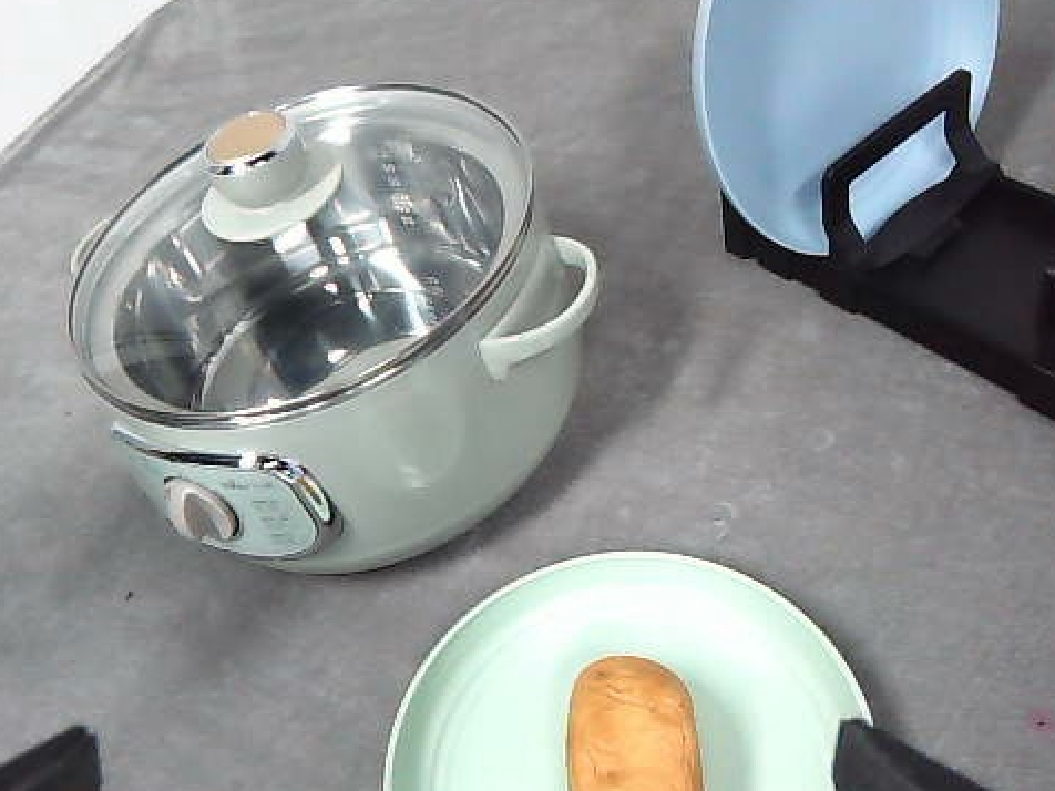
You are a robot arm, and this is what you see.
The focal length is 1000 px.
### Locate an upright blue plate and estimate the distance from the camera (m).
column 836, row 100, 0.54 m

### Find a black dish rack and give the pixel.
column 980, row 253

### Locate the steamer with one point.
column 326, row 320

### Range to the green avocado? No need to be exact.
I don't see any green avocado in this image.

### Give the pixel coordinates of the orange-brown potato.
column 637, row 767

